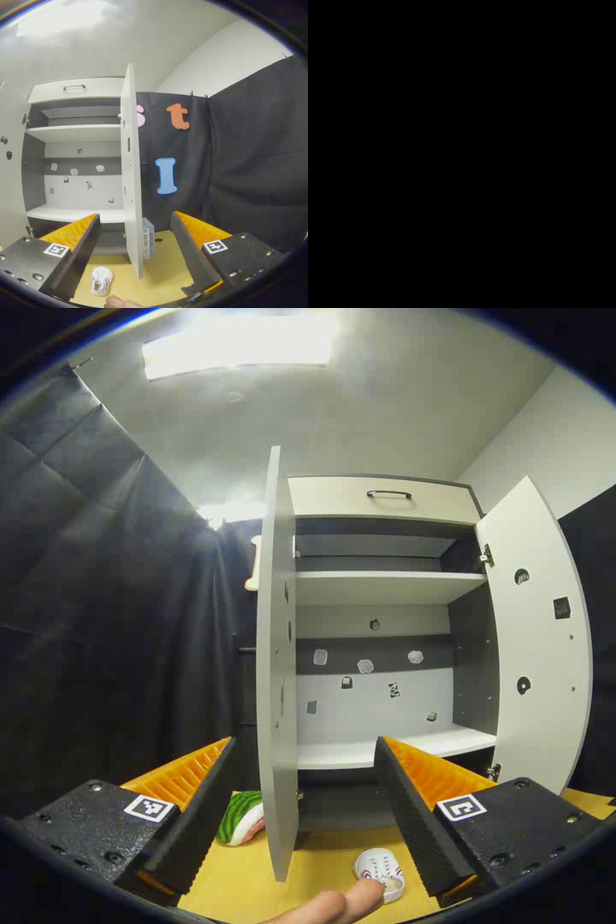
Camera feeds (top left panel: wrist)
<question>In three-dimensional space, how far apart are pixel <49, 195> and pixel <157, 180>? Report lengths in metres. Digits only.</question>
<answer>0.812</answer>
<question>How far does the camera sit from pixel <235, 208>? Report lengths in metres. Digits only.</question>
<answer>0.893</answer>
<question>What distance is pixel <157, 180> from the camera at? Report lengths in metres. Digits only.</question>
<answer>1.064</answer>
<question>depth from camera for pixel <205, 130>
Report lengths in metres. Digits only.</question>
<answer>1.189</answer>
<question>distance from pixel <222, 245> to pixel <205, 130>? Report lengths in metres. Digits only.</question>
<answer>1.239</answer>
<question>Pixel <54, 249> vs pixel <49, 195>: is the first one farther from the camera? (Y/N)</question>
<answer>N.</answer>
